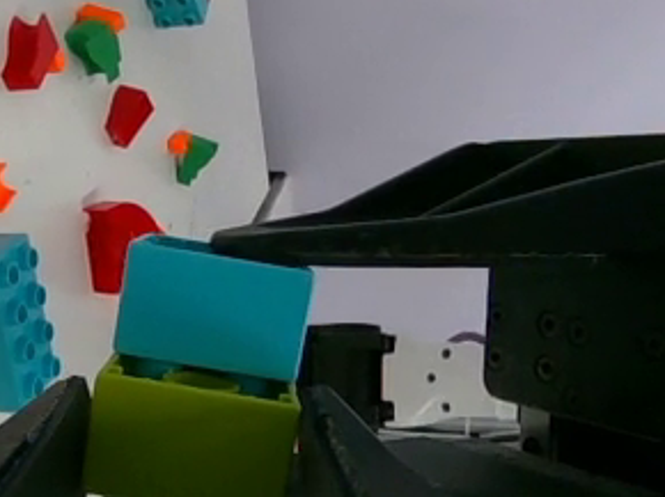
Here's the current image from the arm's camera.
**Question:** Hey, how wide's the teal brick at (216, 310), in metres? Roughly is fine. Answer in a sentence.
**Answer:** A grasp on the teal brick at (216, 310) requires a jaw opening of about 0.02 m.

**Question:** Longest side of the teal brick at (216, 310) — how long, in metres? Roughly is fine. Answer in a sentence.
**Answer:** The longest visible dimension of the teal brick at (216, 310) is 0.03 m.

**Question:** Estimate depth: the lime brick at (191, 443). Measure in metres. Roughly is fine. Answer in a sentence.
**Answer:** The scene depth at the lime brick at (191, 443) is 0.14 m.

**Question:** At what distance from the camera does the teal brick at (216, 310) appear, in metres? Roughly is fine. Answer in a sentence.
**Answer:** From where the picture was taken, the teal brick at (216, 310) is about 0.15 m away.

